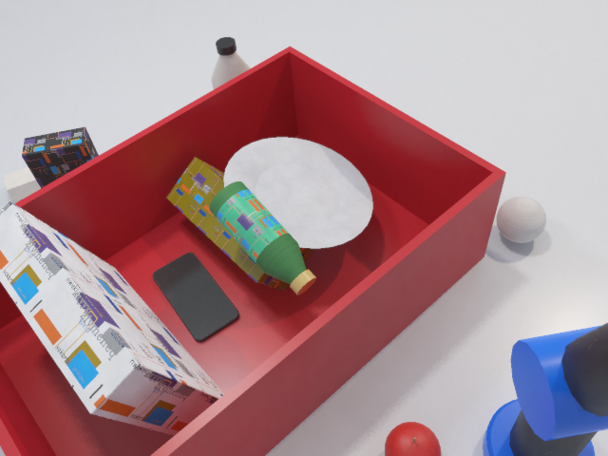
Estimate the true distance between the box near <100, 330> and the bottle near <261, 236>. I need it in centimetres.

21.0 centimetres

What's the camera's distance to the bottle near <261, 236>? I need it in centimetres.

68.6 centimetres

I'd like the distance from the camera to the box near <100, 330>. I need it in centimetres.

56.1 centimetres

How far away does the phone near <196, 296> sit from the point where this was shot? I need it in centimetres.

82.3 centimetres

Quick one: point <601, 68> or the ball near <521, 219>, which is farther out from the camera?

point <601, 68>

Let me know the depth of point <421, 372>. I need it in centimetres.

73.7 centimetres

Judge whether point <499, 187> lies more than 50 centimetres away from the camera.

yes

Tell me if point <294, 350> is beyond 94 centimetres from the camera.

no

